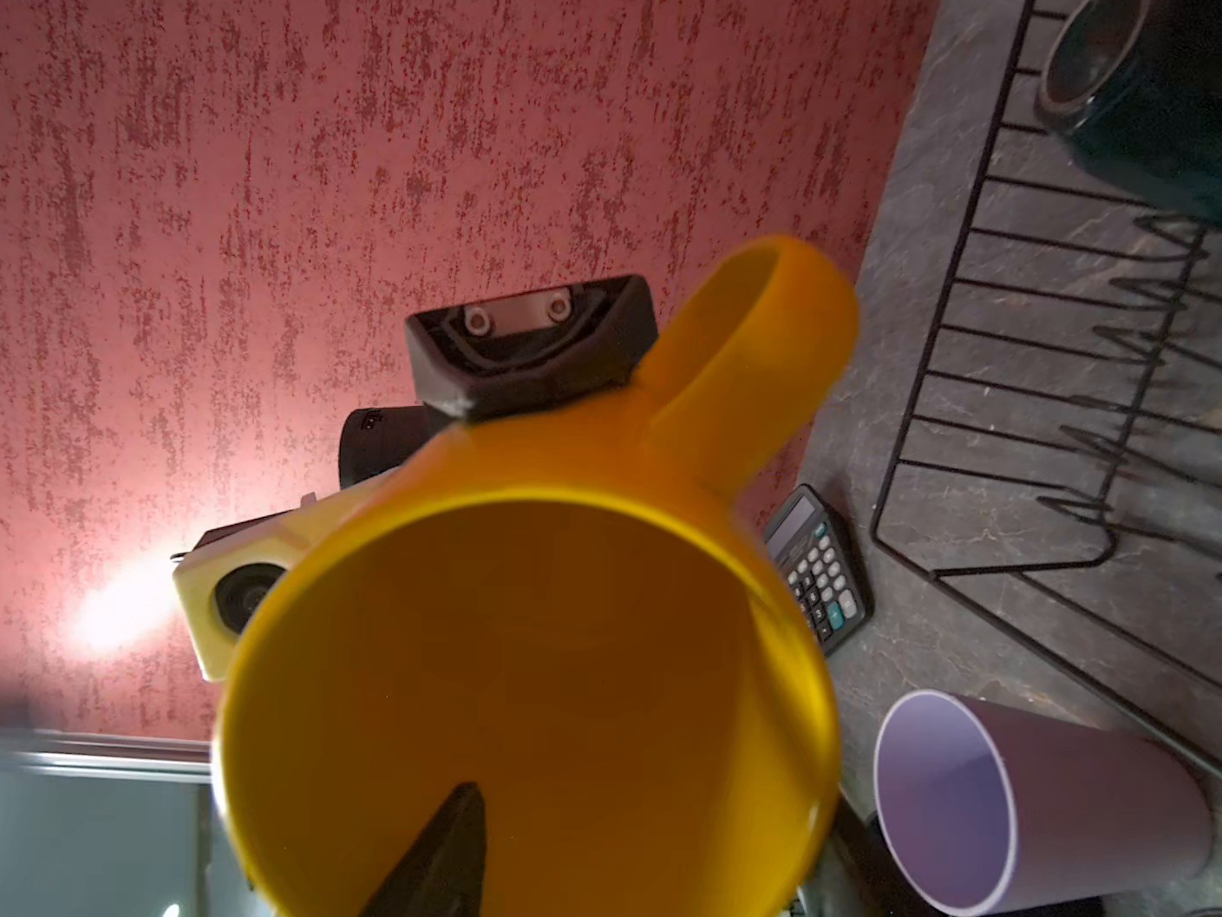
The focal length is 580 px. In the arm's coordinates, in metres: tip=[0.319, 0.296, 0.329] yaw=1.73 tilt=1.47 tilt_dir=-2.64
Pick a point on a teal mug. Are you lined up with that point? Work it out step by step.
Teal mug: at (1217, 111)
Where the gripper would land, going straight down: right of the image
Offset right in the image ≈ 0.095 m, after correcting for the viewing angle (in raw pixels, the point is left of the landing spot)
Offset up in the image ≈ 0.222 m
Image right, in the arm's axes = (cos(yaw), sin(yaw)) = (cos(1.73), sin(1.73)) = (-0.159, 0.987)
Image up, in the arm's axes = (-sin(yaw), cos(yaw)) = (-0.987, -0.159)
Move = offset right × image right + offset up × image up = 0.095 × (-0.159, 0.987) + 0.222 × (-0.987, -0.159) = (-0.234, 0.058) m
New position = tip + move = (0.319, 0.296) + (-0.234, 0.058) = (0.085, 0.354) m
Distance to move = √((-0.234)² + 0.058²) = 0.241 m
Lined up (within 0.02 m)? 0.241 ≥ 0.02, so no
